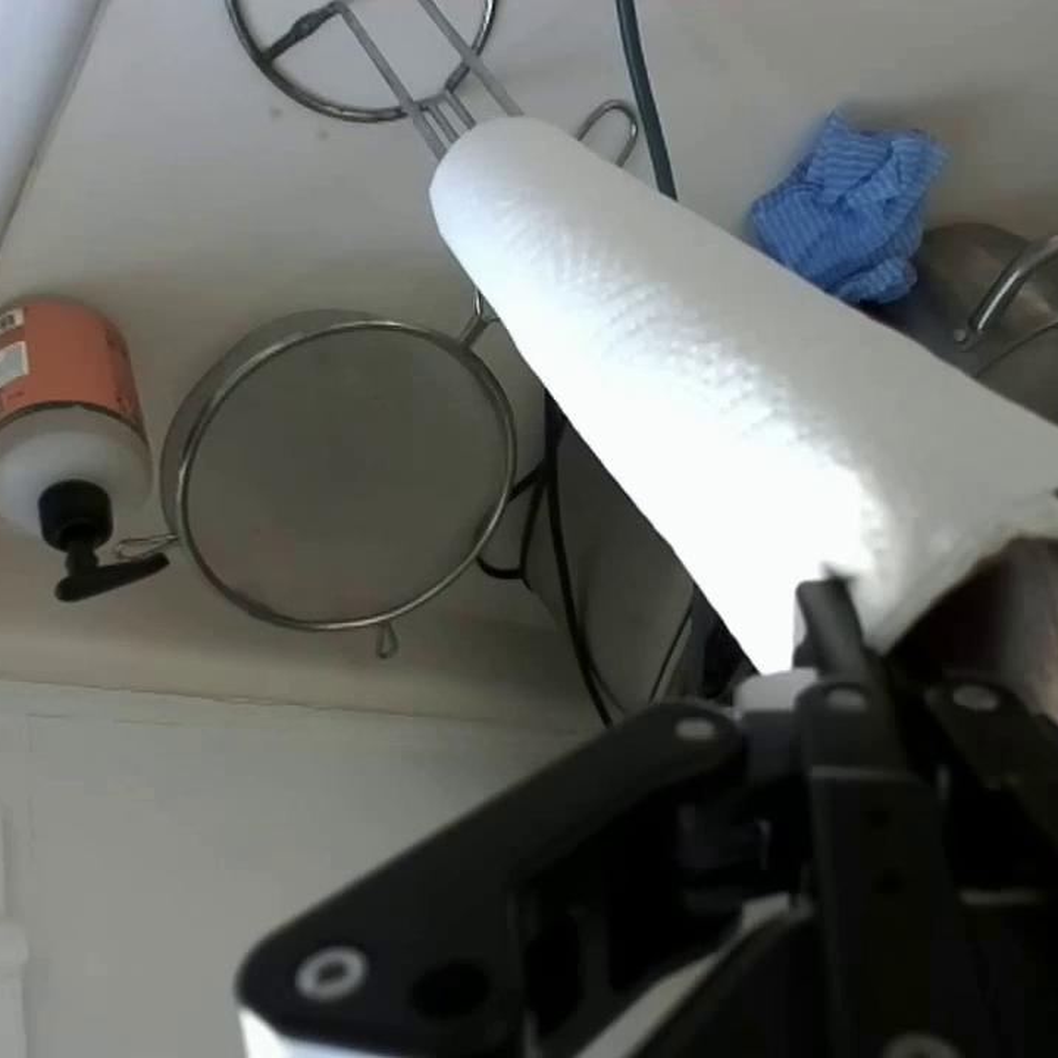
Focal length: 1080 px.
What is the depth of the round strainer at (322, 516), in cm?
64.7
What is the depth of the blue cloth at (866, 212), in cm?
69.4
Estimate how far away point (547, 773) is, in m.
0.11
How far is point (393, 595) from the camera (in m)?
0.69
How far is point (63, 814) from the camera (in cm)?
52.9
